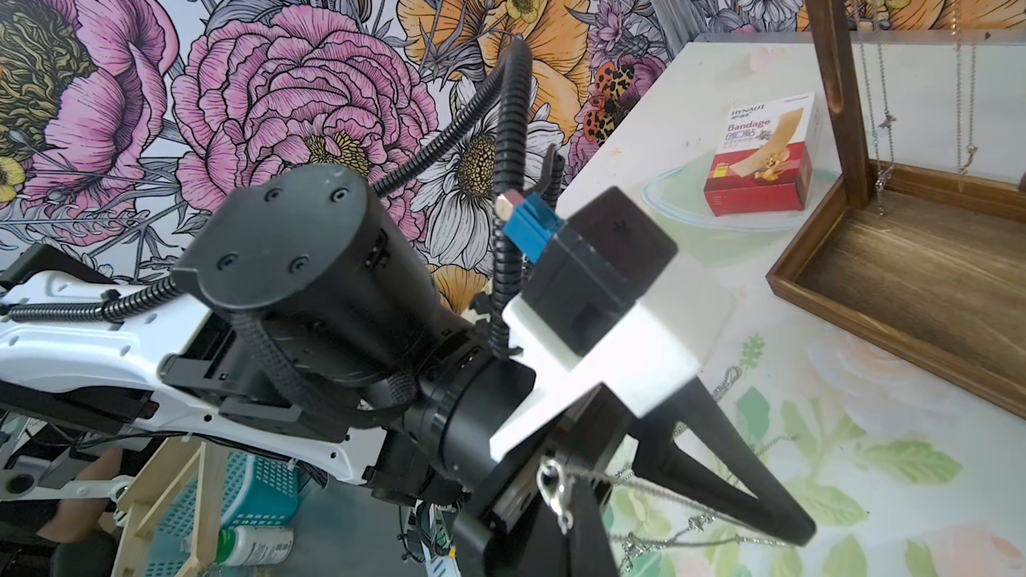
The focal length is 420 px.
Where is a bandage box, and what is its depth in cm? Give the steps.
Pixel: (760, 174)
Edges: (752, 211), (774, 100)
Apparent size = sqrt((774 - 752)^2 + (211 - 100)^2) = 113 px
True size ≈ 13.5 cm
Distance = focal length * true size / apparent size = 420 * 13.5 / 113 = 50.2 cm
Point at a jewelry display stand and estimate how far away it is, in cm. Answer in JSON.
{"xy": [1015, 286], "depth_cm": 32.8}
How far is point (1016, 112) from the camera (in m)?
0.396
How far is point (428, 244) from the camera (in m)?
0.747
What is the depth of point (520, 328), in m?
0.117
